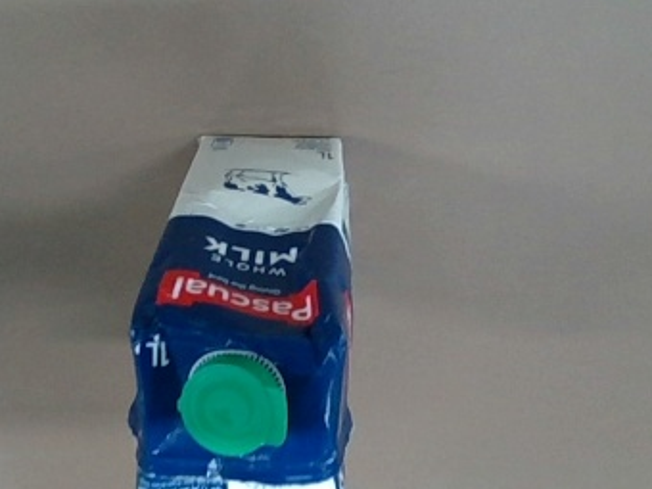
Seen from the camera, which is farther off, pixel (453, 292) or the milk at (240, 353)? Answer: pixel (453, 292)
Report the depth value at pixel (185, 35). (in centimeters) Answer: 37.7
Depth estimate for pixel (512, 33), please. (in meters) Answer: 0.384
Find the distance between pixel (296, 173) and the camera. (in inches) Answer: 13.5
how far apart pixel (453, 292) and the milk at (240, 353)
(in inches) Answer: 9.1
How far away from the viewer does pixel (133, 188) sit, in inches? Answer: 16.0
